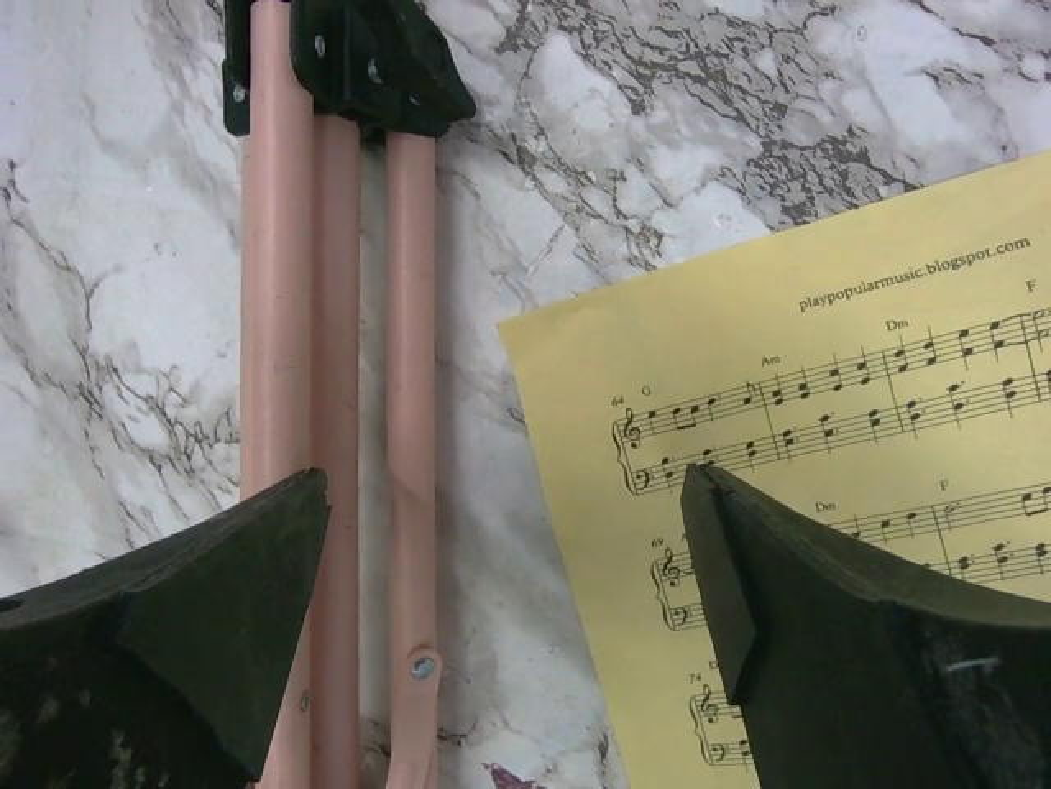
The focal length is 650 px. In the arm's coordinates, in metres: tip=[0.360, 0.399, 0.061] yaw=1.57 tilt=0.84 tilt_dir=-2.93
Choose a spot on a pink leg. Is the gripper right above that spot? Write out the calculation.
Pink leg: at (275, 270)
Where the gripper would land: (543, 458)
Error right in the image ≈ -0.048 m
Error up in the image ≈ 0.049 m
Image right, in the arm's axes = (cos(yaw), sin(yaw)) = (cos(1.57), sin(1.57)) = (0.001, 1.000)
Image up, in the arm's axes = (-sin(yaw), cos(yaw)) = (-1.000, 0.001)
Move = error right · image right + error up · image up = -0.048 · (0.001, 1.000) + 0.049 · (-1.000, 0.001) = (-0.049, -0.048) m
Target = tip + move = (0.360, 0.399) + (-0.049, -0.048) = (0.311, 0.351) m
Distance to move = √((-0.049)² + (-0.048)²) = 0.069 m
Lined up (within 0.02 m)? 0.069 ≥ 0.02, so no
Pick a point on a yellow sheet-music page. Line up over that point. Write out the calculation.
Yellow sheet-music page: at (851, 360)
Where the gripper would land: (543, 458)
Error right in the image ≈ 0.082 m
Error up in the image ≈ 0.026 m
Image right, in the arm's axes = (cos(yaw), sin(yaw)) = (cos(1.57), sin(1.57)) = (0.001, 1.000)
Image up, in the arm's axes = (-sin(yaw), cos(yaw)) = (-1.000, 0.001)
Move = error right · image right + error up · image up = 0.082 · (0.001, 1.000) + 0.026 · (-1.000, 0.001) = (-0.026, 0.082) m
Target = tip + move = (0.360, 0.399) + (-0.026, 0.082) = (0.334, 0.481) m
Distance to move = √((-0.026)² + 0.082²) = 0.086 m
Lined up before the move (within 0.02 m)? 0.086 ≥ 0.02, so no
